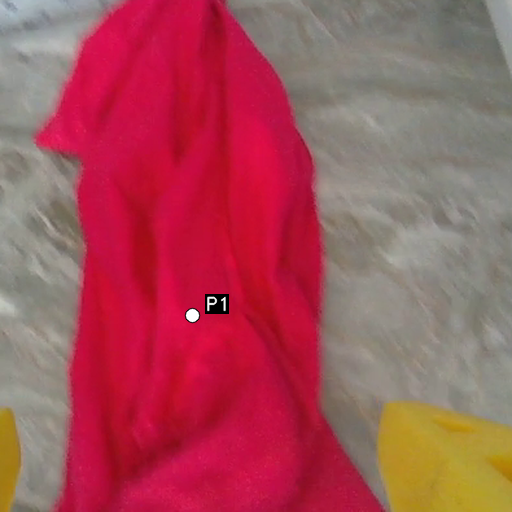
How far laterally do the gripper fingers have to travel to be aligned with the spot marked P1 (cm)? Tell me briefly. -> Estimate: 0.1 cm to the left.
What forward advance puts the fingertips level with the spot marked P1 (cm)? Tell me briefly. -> Approximately 19.2 cm.
